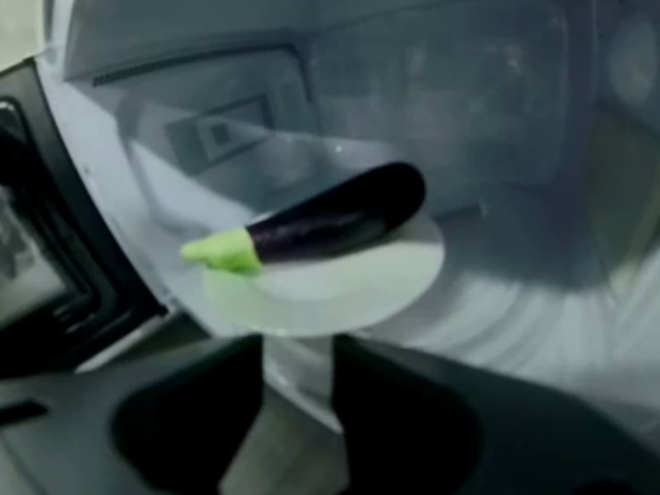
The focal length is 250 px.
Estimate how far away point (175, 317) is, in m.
0.218
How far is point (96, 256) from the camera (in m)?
0.169
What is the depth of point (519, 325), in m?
0.095
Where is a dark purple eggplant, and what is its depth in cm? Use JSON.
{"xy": [334, 224], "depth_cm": 14.3}
